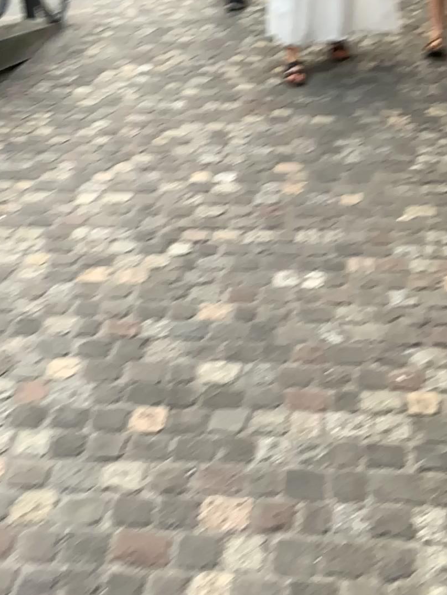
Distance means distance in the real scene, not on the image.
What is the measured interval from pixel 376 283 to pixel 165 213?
2.91 ft

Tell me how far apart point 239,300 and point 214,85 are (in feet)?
6.99

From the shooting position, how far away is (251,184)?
11.0 feet

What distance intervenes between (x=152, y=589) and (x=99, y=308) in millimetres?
1077

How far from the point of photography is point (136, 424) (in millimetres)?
2175

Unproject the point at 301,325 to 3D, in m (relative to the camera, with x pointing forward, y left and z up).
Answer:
(2.51, -0.22, -0.08)

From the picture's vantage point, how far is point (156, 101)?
4.29 m

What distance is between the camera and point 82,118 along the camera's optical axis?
4125 millimetres

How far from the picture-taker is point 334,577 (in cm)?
174

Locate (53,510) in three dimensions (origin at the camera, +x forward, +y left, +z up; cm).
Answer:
(194, 36, -46)

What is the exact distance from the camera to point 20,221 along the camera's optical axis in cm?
318

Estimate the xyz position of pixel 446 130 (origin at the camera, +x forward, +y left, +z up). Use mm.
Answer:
(3750, -960, 718)

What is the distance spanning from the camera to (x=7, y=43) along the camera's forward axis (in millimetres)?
4757

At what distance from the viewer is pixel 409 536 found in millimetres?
1824

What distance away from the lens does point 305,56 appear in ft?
14.9

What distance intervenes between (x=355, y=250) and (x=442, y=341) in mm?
558
